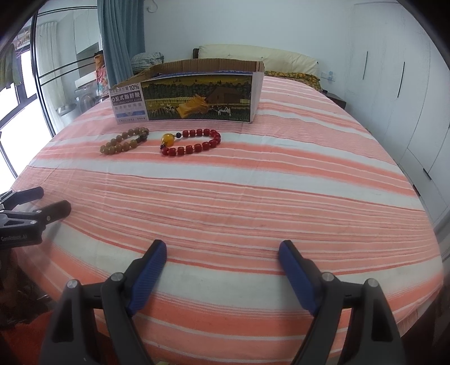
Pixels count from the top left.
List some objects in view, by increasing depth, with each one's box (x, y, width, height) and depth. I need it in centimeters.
- brown bead bracelet: [100, 127, 49, 28], 20.9 cm
- red bead bracelet: [160, 129, 61, 27], 21.1 cm
- cardboard box: [109, 59, 155, 65], 22.7 cm
- cream headboard cushion: [198, 44, 121, 33], 170.3 cm
- dark nightstand: [323, 90, 23, 20], 180.7 cm

